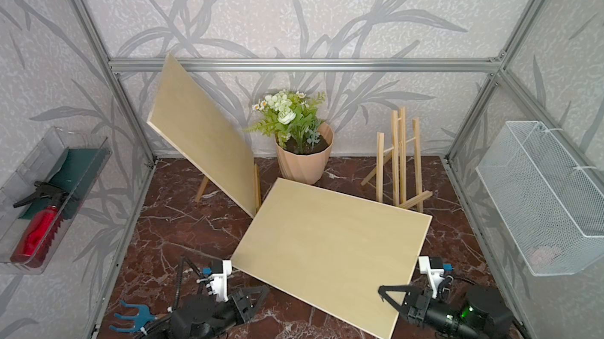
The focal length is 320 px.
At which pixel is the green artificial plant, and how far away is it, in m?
(294, 118), 0.932 m
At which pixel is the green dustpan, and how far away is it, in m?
(72, 179), 0.726 m
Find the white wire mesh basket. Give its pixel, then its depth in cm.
(569, 225), 61.6 cm
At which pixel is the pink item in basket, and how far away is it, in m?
(540, 256), 0.727 m
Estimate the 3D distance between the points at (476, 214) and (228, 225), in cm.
86.2
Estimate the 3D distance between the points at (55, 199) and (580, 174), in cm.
112.8
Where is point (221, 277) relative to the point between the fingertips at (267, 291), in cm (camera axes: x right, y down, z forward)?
-9.7, -4.6, -4.6
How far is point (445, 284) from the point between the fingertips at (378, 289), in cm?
13.1
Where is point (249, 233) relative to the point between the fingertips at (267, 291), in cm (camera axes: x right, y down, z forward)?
-6.2, -11.0, 16.4
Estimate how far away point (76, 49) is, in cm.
84.8
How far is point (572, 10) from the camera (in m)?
0.751
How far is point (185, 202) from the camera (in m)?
1.093
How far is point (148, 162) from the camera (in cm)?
125.3
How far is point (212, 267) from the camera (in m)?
0.695
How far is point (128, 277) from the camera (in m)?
0.924
